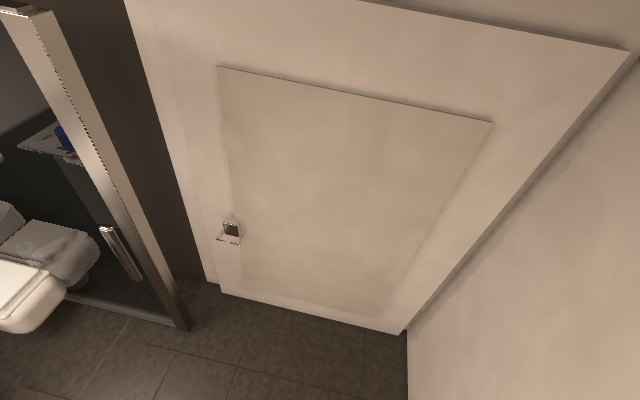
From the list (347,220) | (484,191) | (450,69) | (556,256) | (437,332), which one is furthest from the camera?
(437,332)

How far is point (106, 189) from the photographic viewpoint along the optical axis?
1264 millimetres

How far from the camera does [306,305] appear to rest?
251.4 cm

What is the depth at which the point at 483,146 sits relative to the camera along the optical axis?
122.0 cm

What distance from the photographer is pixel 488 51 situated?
0.985 metres

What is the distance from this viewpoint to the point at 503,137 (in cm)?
117.7

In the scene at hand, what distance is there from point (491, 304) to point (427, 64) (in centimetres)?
118.2

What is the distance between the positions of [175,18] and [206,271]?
6.641ft

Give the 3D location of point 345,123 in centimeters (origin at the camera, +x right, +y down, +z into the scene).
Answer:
(10.7, -32.1, 124.6)

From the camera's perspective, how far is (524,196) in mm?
1404

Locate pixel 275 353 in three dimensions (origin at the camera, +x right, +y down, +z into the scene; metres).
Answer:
(-0.354, 1.222, 2.361)

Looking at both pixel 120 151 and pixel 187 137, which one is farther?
pixel 120 151

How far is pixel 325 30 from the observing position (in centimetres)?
103.5

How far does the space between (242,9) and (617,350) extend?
1572 millimetres

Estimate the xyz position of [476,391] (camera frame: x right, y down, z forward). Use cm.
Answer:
(75.8, 92.7, 143.5)

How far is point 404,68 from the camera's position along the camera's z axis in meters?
1.071

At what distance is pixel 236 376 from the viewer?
2.218m

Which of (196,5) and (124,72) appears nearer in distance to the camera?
(196,5)

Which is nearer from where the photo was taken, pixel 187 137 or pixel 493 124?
pixel 493 124

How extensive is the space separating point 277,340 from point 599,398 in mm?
2037

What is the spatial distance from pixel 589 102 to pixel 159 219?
2.449m

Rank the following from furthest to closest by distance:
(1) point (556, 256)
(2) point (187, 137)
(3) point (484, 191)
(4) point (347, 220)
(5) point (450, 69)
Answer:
1. (4) point (347, 220)
2. (2) point (187, 137)
3. (3) point (484, 191)
4. (1) point (556, 256)
5. (5) point (450, 69)

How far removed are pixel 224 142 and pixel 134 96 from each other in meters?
0.499
